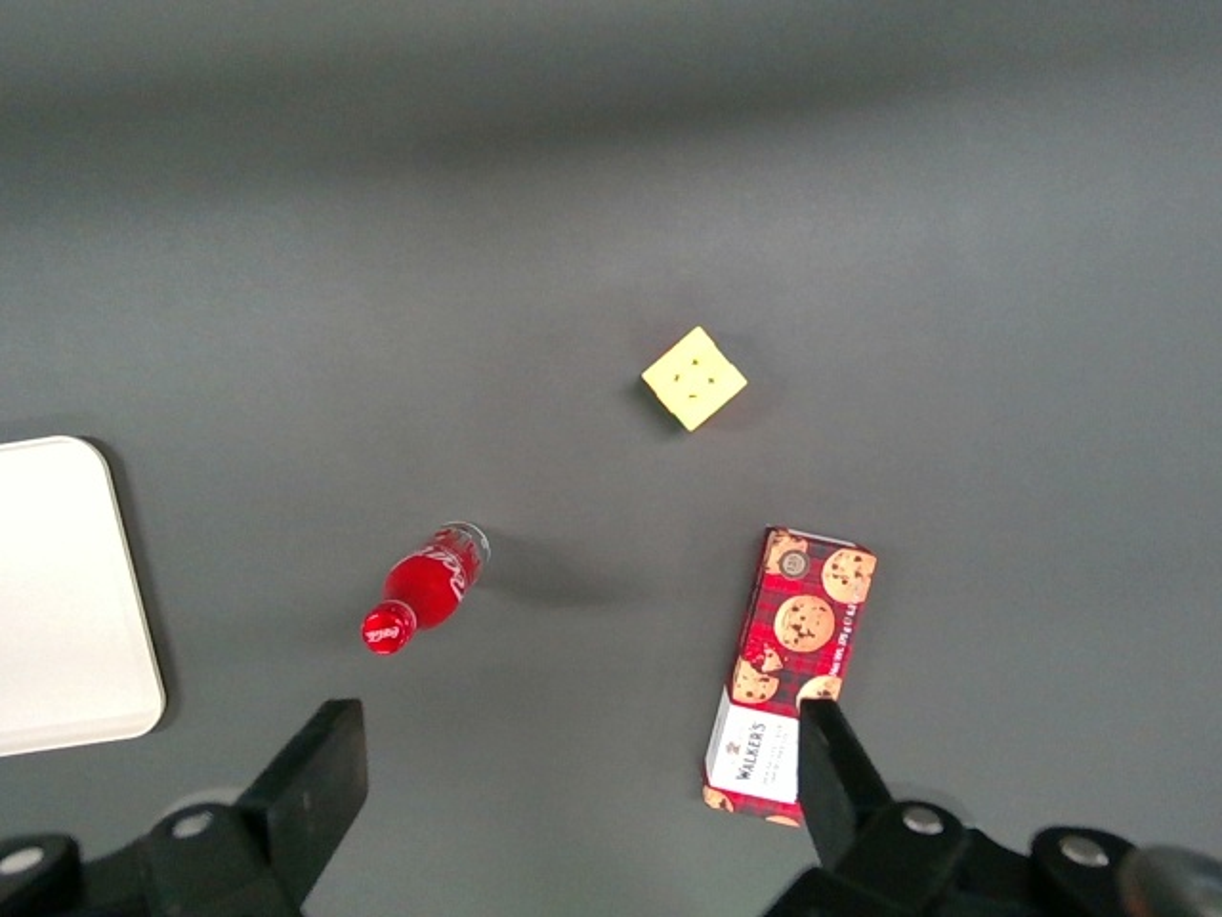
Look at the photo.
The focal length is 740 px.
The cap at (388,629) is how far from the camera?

44.1 cm

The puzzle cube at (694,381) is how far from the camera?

54.7 cm

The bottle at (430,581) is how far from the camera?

49.6 cm

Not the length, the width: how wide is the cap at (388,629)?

3.3 cm

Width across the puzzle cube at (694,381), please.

5.6 cm

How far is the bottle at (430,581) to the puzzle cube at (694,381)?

23.6 cm

